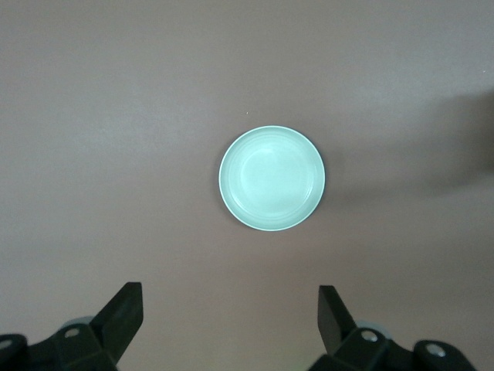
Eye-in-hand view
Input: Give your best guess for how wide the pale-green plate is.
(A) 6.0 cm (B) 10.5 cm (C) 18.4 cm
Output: C
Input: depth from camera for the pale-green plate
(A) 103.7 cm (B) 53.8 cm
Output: B
